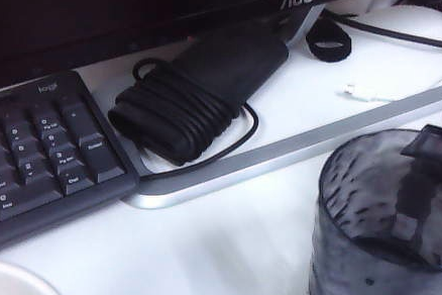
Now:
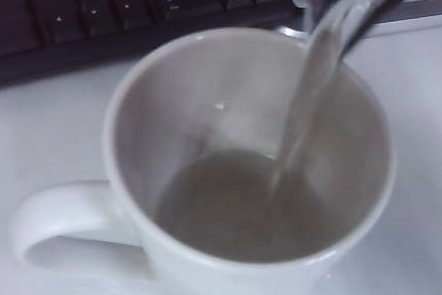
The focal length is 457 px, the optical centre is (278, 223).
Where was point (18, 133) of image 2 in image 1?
out of view
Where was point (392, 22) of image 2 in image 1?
[252, 166]
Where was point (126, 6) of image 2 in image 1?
out of view
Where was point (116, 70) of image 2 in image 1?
out of view
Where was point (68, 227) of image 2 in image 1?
out of view
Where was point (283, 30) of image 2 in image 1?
[138, 198]
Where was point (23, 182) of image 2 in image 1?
out of view
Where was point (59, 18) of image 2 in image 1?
out of view
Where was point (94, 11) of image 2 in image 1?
out of view
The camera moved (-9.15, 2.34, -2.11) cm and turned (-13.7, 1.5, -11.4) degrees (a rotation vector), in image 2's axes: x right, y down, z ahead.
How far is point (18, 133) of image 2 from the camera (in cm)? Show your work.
In image 1: out of view, so can't triangulate
Depth ≈ 25.7 cm
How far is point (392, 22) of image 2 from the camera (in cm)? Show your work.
In image 1: (252, 166)
Lens distortion: small
With the camera's turn undone = (252, 166) rotated by (13.7, -1.5, 11.4) degrees = (262, 44)
Parallax in x = 262 - 392 = -130 px
Pixels from centre = 262 - 278 = -16 px
Depth = (focal length · move right - pixels from centre · move ahead) / parallax = (457 · (-9.15) - (-16) · (-2.11)) / (-130) = (-4181.55 - 33.76) / (-130) = -4215.31 / (-130) = 32.4 cm
